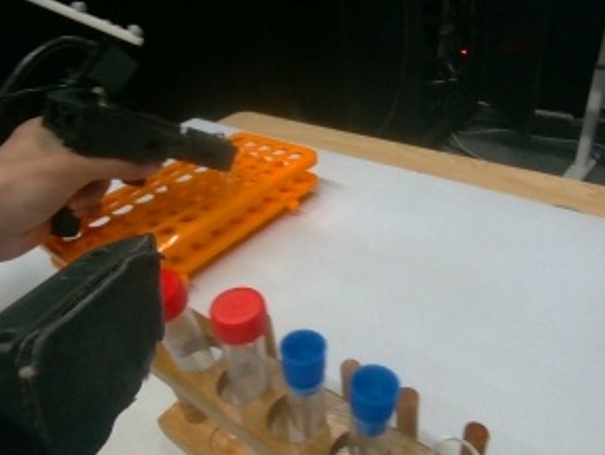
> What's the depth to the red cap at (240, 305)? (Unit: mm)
169 mm
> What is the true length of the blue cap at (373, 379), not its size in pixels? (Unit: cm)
2.2 cm
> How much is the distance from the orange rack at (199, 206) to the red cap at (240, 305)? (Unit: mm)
255 mm
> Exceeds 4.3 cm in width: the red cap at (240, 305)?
no
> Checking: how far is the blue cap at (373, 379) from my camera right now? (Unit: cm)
15.0 cm
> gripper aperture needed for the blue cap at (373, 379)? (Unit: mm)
14 mm
